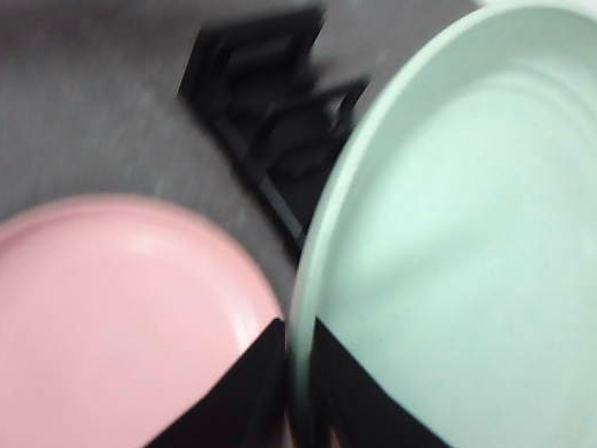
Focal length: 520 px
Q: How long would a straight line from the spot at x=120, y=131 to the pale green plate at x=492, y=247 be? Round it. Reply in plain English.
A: Straight-line distance, the spot at x=120, y=131 to the pale green plate at x=492, y=247: 30 cm.
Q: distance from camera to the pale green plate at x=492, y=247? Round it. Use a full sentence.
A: The camera sees the pale green plate at x=492, y=247 at a depth of 17 cm.
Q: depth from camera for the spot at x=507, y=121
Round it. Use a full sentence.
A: The z-distance from the camera to the spot at x=507, y=121 is 16 cm.
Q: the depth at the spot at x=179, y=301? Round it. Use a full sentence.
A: From the lens, the spot at x=179, y=301 is about 34 cm away.
